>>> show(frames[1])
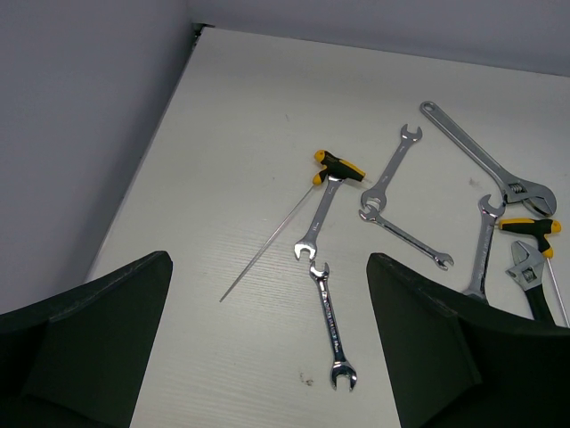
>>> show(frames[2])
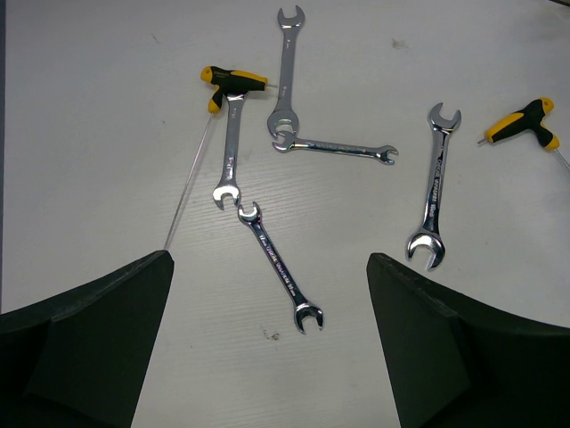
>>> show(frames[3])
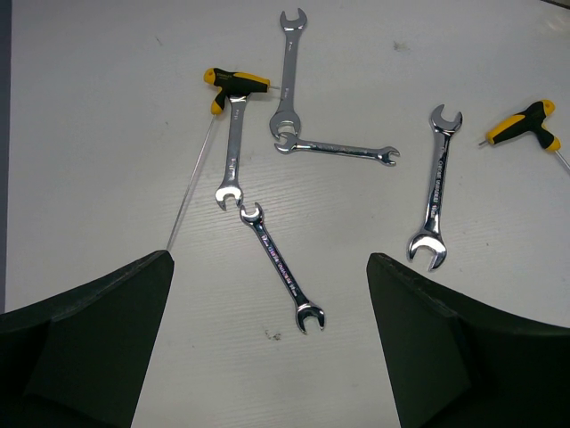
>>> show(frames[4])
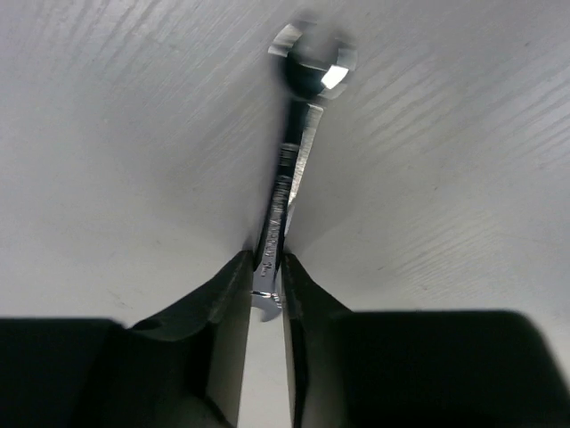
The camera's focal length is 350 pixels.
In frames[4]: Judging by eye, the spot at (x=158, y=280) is 16.0cm from the camera.
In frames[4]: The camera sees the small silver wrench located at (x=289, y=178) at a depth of 12.0cm.
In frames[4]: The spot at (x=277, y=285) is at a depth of 14.9cm.
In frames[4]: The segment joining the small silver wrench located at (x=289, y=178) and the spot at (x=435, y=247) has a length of 6.6cm.
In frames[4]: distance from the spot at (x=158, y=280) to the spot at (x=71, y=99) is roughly 8.6cm
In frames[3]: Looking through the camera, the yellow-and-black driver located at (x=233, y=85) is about 38.8cm away.
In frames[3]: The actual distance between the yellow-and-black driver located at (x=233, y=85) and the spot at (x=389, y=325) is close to 33.8cm.
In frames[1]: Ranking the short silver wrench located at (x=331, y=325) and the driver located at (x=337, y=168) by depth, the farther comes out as the driver.
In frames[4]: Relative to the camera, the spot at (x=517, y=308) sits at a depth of 16.3cm.
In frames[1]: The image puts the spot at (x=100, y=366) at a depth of 9.3cm.
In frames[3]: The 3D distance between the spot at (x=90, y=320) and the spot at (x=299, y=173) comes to 30.8cm.
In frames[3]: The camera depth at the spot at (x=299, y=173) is 37.8cm.
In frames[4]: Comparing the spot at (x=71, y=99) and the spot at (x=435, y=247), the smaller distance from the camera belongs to the spot at (x=71, y=99).
